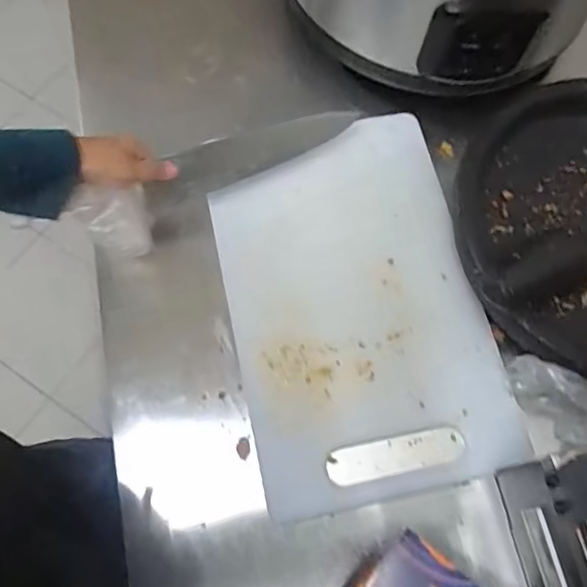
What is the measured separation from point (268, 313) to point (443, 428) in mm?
198

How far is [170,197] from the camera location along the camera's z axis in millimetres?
571

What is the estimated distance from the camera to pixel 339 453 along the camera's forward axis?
1.713 ft

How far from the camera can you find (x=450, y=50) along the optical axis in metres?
0.589

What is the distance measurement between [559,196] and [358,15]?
1.004 ft

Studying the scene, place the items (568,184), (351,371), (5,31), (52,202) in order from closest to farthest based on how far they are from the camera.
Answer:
(52,202), (351,371), (568,184), (5,31)

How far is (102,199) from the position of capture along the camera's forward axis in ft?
1.698

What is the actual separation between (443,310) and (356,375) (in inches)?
4.34

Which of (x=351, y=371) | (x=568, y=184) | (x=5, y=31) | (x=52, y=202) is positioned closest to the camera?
(x=52, y=202)

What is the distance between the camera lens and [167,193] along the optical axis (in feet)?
1.855

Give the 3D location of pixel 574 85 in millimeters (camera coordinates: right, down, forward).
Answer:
(300, -222, 619)

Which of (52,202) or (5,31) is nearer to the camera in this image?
(52,202)

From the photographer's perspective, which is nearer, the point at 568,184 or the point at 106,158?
the point at 106,158

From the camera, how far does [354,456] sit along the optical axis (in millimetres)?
521

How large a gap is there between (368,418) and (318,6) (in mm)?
502

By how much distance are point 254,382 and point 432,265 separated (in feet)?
0.708

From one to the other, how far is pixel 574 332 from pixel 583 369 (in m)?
0.038

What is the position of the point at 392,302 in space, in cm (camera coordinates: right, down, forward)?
(9.9, 0.9, 57.0)

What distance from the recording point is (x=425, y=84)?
25.37 inches

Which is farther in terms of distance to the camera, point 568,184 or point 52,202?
point 568,184

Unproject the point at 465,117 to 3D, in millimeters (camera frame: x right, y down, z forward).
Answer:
(191, -195, 641)

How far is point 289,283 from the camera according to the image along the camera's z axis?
56.6cm

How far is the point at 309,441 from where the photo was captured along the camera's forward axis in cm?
51.9
